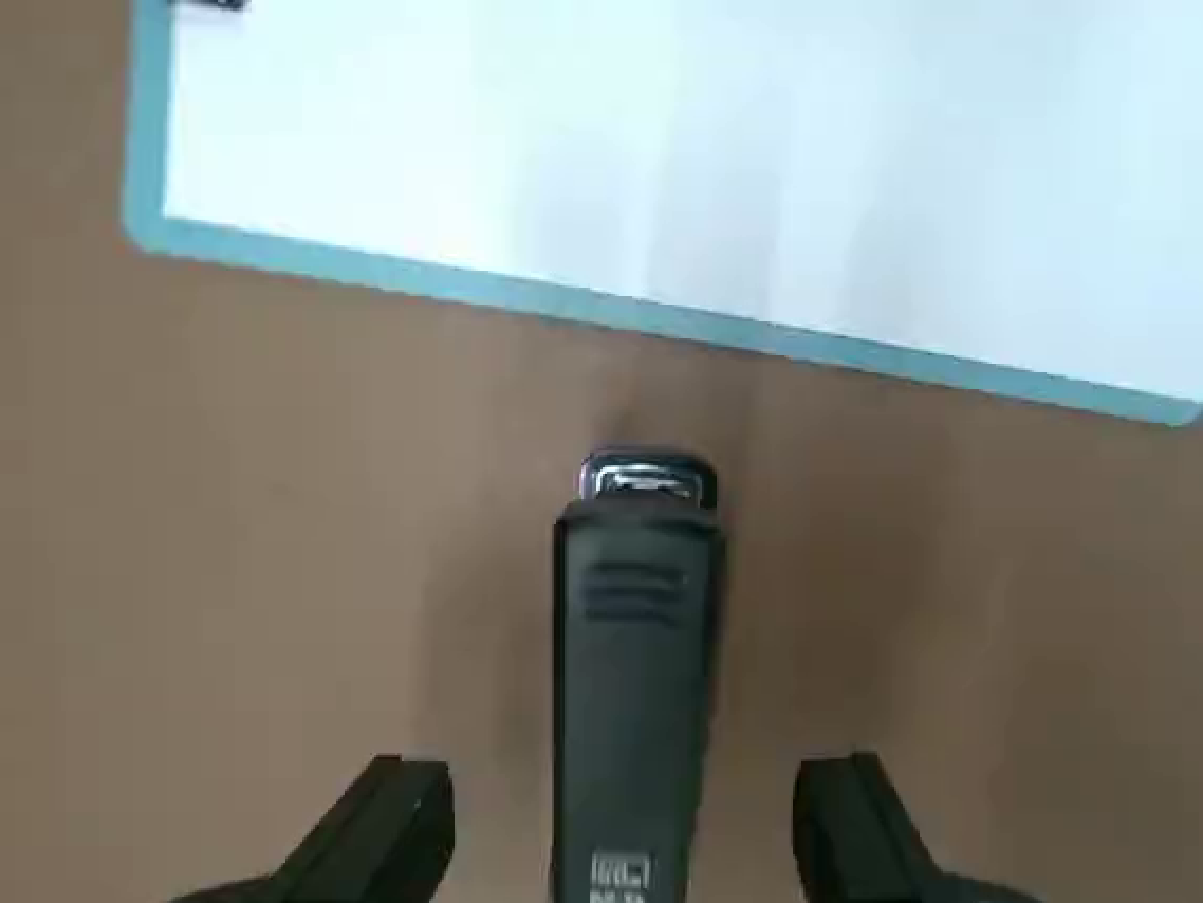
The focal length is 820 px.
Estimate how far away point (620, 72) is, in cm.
21.7
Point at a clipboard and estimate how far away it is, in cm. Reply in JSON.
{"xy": [717, 191], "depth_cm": 22.3}
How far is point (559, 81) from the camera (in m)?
0.217
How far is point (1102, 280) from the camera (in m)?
0.230
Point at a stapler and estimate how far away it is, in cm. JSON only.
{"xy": [637, 722], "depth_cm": 18.2}
